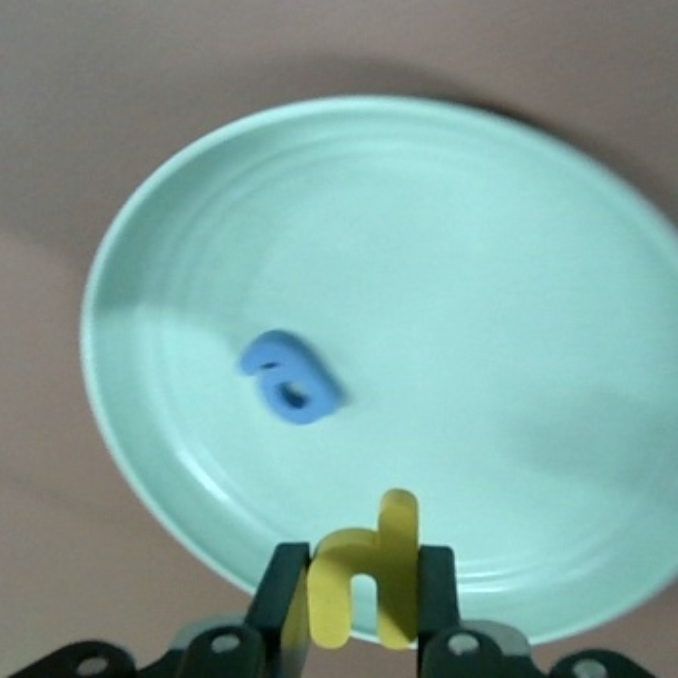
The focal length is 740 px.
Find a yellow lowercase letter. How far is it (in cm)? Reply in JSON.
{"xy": [365, 570], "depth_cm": 14.7}
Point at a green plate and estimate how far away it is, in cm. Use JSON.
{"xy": [417, 361], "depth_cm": 23.7}
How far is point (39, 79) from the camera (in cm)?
21.9
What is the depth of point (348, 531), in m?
0.152
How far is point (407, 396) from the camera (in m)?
0.244
